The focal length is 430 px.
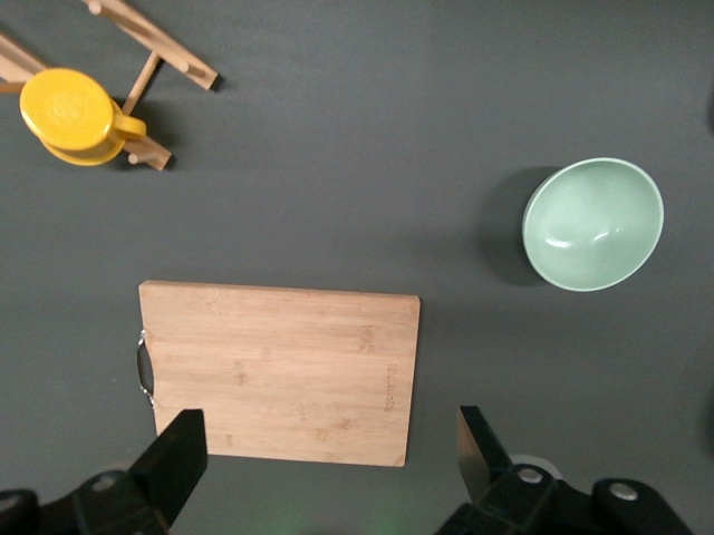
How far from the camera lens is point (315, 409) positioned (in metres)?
0.55

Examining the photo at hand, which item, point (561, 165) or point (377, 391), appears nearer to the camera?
point (561, 165)

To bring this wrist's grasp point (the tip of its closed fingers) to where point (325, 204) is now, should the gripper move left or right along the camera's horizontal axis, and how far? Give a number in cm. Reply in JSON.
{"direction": "left", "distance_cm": 2.9}

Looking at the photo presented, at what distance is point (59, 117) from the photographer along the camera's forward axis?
0.36 m

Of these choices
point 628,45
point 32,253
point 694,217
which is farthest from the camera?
point 32,253

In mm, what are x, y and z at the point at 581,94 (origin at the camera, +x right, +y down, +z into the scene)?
(225, -181, 435)

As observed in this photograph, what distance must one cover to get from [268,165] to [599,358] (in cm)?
45.1

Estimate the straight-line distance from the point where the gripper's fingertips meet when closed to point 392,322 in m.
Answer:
0.34

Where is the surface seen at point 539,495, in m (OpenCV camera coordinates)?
(0.041, 0.051, 0.098)

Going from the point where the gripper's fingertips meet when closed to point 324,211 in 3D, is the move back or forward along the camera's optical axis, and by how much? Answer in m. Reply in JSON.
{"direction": "forward", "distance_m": 0.317}

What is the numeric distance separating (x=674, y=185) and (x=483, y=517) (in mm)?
507

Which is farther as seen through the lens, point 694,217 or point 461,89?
point 694,217

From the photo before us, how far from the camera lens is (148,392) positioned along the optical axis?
1.832 feet

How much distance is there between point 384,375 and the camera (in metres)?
0.53

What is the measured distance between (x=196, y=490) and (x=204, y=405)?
15.0cm

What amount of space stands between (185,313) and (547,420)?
0.47 m

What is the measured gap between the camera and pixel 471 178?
1.524ft

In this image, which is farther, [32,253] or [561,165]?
[32,253]

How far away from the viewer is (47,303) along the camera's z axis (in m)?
0.53

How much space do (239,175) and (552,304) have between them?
1.269 feet

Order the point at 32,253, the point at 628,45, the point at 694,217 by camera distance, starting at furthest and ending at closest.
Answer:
the point at 32,253 > the point at 694,217 > the point at 628,45

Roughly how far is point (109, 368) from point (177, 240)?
20.2 cm

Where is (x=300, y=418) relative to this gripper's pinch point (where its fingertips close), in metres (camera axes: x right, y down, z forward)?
(-0.066, 0.125, 0.387)

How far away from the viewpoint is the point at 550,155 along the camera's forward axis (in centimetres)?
45.4

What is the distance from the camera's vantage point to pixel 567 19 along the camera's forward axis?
41.7 cm

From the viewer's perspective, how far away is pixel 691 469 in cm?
56.4

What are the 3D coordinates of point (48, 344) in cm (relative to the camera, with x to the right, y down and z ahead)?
(-39.6, 9.3, 54.4)
